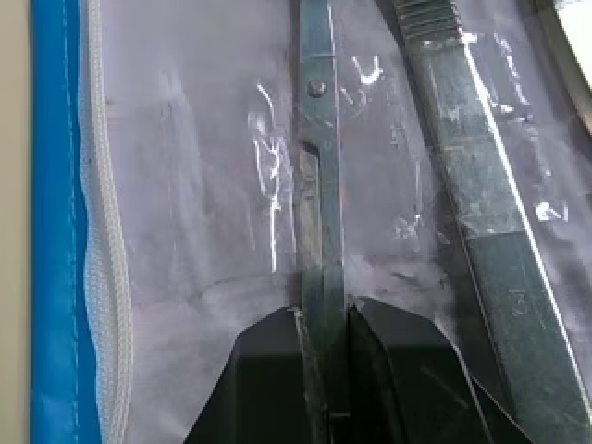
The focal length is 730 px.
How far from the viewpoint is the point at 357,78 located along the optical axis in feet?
0.388

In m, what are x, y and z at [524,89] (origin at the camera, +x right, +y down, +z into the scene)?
(0.035, -0.020, 0.115)

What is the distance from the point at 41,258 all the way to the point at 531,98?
0.262 ft

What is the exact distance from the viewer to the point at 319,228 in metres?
0.108

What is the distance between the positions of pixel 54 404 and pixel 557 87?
8.9 cm

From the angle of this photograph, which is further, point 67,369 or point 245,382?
point 67,369

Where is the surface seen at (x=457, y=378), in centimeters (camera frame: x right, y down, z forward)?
(1.7, 1.6, 7.7)

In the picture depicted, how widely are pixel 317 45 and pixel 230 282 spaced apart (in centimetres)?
4.2

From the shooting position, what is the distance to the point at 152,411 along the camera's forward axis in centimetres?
10.3

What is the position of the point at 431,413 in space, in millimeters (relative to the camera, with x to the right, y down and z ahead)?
(13, 19, 71)

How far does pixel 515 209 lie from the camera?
10.6 centimetres

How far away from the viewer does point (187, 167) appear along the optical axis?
0.118 metres

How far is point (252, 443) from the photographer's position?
6.7cm

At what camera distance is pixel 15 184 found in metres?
0.124

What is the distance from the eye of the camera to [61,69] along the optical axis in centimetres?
12.5

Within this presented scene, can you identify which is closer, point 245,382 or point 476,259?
point 245,382

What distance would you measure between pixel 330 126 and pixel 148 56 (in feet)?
0.120

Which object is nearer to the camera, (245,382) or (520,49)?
(245,382)

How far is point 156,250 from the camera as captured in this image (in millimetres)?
114

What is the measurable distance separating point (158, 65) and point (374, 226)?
49mm

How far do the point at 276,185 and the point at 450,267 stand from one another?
0.094ft
